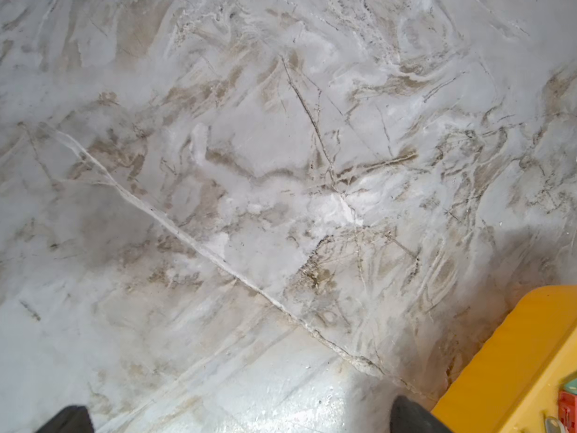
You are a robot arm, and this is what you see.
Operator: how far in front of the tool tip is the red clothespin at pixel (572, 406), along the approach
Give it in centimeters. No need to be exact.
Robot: Counting only the direction the gripper points, the red clothespin at pixel (572, 406) is ahead of the jaw tips by 12 centimeters.
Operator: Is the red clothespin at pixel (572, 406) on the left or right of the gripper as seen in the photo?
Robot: Horizontally, the red clothespin at pixel (572, 406) is offset from the gripper to the right.
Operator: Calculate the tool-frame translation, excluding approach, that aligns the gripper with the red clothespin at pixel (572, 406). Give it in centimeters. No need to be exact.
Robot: Aligning the claw with the red clothespin at pixel (572, 406) in the gripper frame takes 28 centimeters right and 15 centimeters down.
